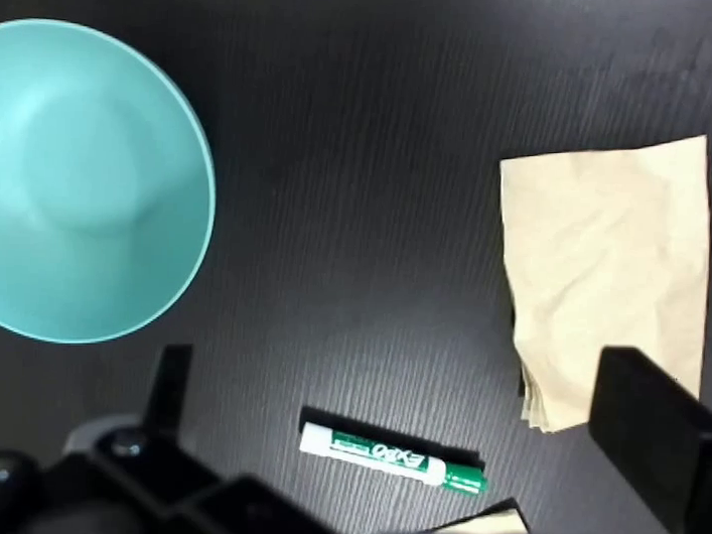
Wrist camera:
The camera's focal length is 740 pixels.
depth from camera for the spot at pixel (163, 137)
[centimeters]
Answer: Somewhere near 42.6 cm.
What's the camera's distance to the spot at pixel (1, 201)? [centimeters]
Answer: 43.6 cm or so.
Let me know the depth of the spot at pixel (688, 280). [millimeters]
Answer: Around 451 mm.
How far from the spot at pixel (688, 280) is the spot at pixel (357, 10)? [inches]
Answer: My estimate is 9.5 in.
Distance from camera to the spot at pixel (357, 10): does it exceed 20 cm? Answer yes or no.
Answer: yes
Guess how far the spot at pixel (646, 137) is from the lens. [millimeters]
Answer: Roughly 425 mm from the viewpoint.
